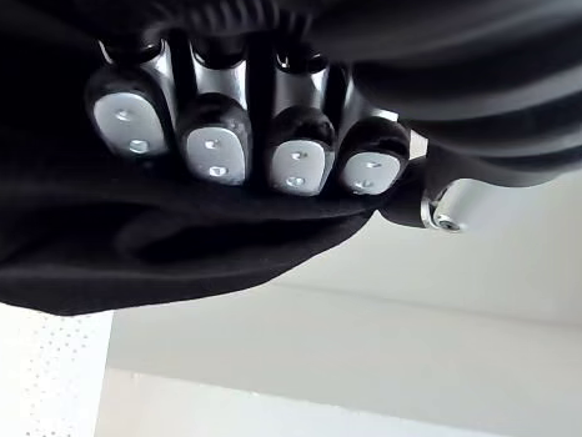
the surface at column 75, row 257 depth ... 9.6 cm
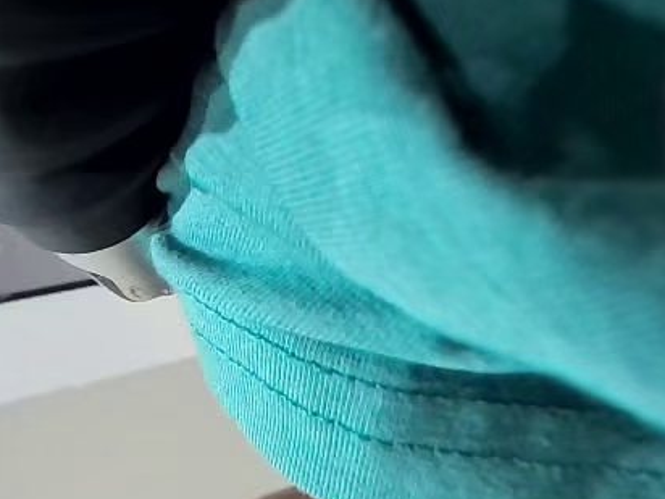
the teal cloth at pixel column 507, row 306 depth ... 5.8 cm
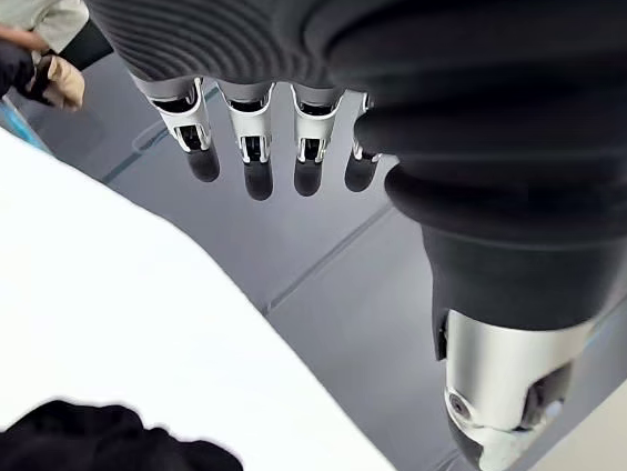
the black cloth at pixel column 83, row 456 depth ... 15.3 cm
